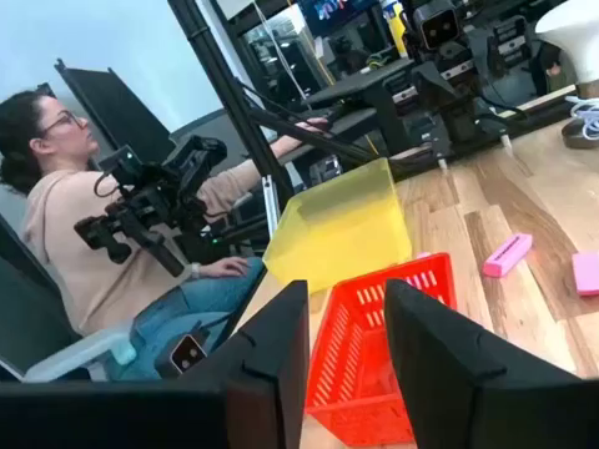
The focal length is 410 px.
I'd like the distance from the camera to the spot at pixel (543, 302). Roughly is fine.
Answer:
~12 inches
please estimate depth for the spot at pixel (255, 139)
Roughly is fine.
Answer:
~30 inches
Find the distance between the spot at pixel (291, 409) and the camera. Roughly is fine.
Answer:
~3 inches
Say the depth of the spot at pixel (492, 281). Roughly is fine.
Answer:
~14 inches
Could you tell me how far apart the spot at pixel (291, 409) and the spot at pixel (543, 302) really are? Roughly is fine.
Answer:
~12 inches
